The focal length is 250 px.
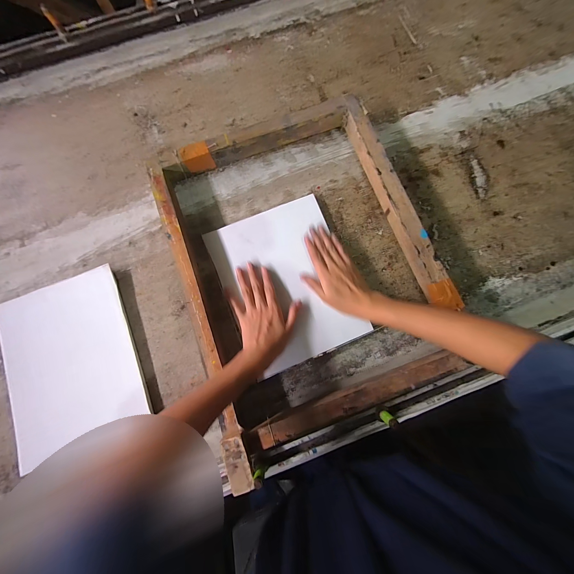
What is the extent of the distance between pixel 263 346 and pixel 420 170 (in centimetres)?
44.3

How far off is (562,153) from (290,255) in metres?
0.56

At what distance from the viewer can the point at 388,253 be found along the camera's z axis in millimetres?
453

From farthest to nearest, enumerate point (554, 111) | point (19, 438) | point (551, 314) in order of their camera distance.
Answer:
point (554, 111), point (551, 314), point (19, 438)

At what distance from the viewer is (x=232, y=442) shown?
1.112 ft

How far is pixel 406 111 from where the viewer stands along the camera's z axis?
1.665 ft

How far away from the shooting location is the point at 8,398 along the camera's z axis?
1.304 ft

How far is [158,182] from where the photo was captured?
43.3cm

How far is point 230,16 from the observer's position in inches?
21.85

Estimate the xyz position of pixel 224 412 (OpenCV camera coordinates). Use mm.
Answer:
(-89, 180, 358)

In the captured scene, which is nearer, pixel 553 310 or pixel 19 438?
pixel 19 438

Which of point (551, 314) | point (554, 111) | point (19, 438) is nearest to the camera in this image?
point (19, 438)

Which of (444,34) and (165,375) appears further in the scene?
(444,34)

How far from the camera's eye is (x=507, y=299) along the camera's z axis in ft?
1.43

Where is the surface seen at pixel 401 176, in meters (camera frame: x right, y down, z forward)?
(0.218, -0.211, 0.479)

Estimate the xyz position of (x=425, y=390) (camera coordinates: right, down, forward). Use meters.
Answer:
(0.208, 0.155, 0.377)

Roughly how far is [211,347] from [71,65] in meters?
0.68

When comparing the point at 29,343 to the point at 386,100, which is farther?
the point at 386,100

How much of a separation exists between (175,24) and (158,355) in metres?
0.70

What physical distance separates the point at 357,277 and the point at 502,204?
12.72 inches

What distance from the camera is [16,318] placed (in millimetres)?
413

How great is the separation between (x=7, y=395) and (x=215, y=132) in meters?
0.58

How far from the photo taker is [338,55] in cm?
53.6
